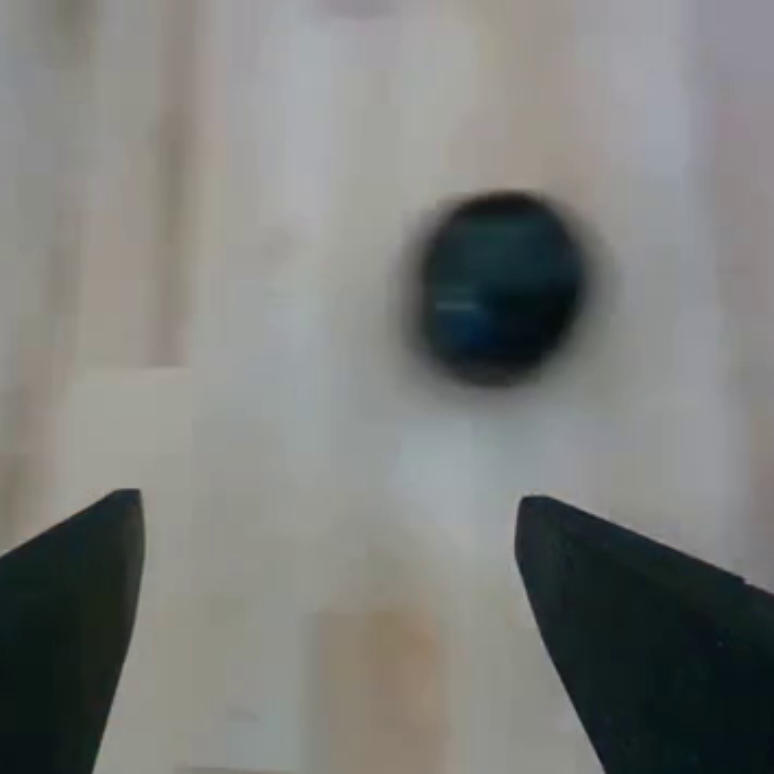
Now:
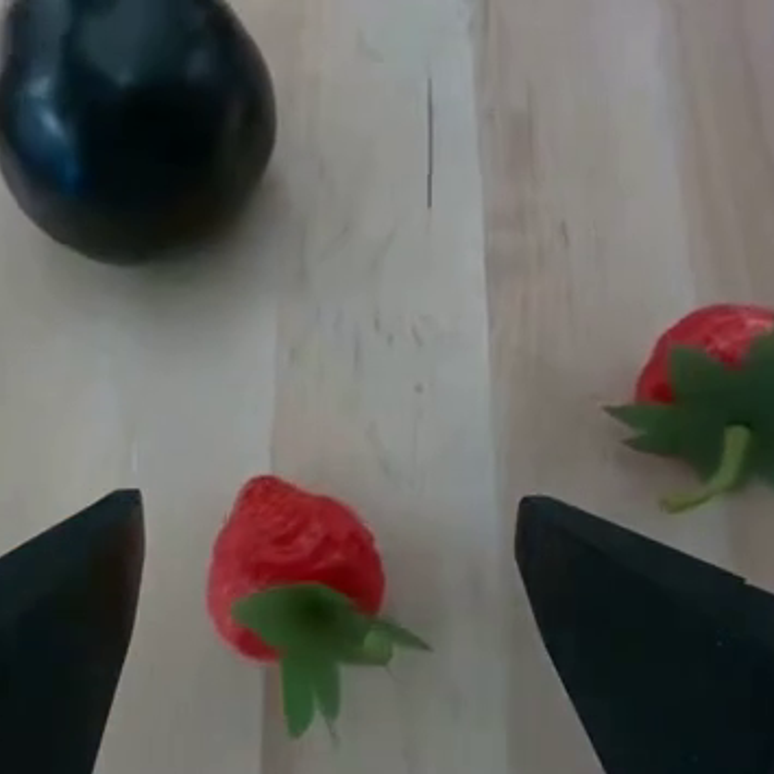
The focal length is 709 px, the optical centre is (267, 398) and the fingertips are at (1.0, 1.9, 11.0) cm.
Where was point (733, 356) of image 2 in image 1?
out of view
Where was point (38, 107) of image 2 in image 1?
[462, 299]
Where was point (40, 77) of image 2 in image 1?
[463, 280]
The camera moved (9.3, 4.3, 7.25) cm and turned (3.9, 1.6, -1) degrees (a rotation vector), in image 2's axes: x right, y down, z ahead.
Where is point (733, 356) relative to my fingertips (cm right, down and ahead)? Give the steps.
Same point in image 1: out of view, so can't triangulate
Depth: about 12.0 cm
Right of the camera = (x - centre x) * depth / focal length = (733 - 267) * 12.0 / 709 = 7.9 cm
Down from the camera = (y - centre y) * depth / focal length = (356 - 398) * 12.0 / 709 = -0.7 cm
From the fingertips = (right, down, depth) - fingertips = (7.9, -0.7, 12.0) - (1.0, 1.9, 11.0) = (6.9, -2.6, 1.0) cm
Between the fingers? no
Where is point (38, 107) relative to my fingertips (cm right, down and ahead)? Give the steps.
Same point in image 1: (462, 299)
Lens distortion: small
With the camera's turn undone = (462, 299) rotated by (-3.9, -1.6, 1) degrees = (441, 352)
Shift in x = 441 - 38 = 403 px
Pixels from centre = 441 - 267 = 174 px
Depth = (focal length * move right - pixels from centre * move ahead) / shift = (709 * 9.3 - 174 * 7.25) / 403 = (6593.7 - 1261.5) / 403 = 5332.2 / 403 = 13.2 cm
Right of the camera = (x - centre x) * depth / focal length = (38 - 267) * 13.2 / 709 = -4.3 cm
Down from the camera = (y - centre y) * depth / focal length = (107 - 398) * 13.2 / 709 = -5.4 cm
From the fingertips = (right, down, depth) - fingertips = (-4.3, -5.4, 13.2) - (1.0, 1.9, 11.0) = (-5.3, -7.3, 2.2) cm
Between the fingers? no
